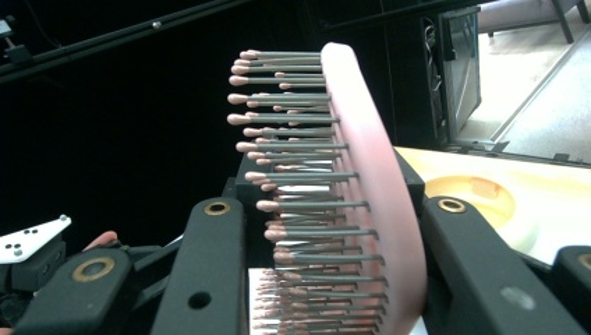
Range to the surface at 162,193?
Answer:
1.158m.
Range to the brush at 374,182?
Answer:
0.067m.
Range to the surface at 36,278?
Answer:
0.270m.
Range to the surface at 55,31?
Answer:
0.851m.
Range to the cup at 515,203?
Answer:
0.217m.
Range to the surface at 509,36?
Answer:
3.087m.
